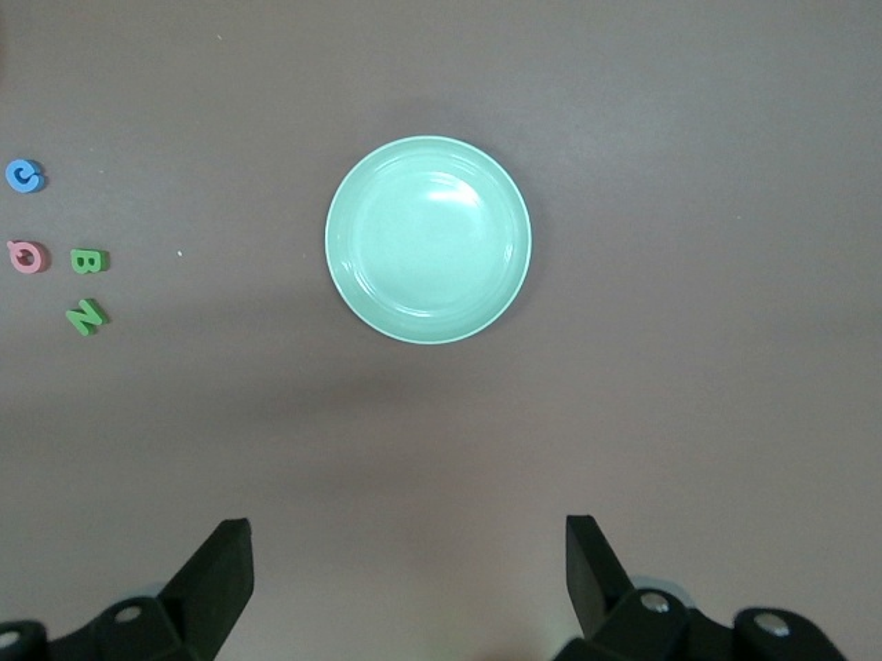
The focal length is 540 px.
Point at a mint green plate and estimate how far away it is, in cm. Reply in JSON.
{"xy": [427, 233], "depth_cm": 52.9}
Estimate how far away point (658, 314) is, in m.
0.541
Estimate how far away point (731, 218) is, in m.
0.517
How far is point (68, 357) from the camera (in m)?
0.579
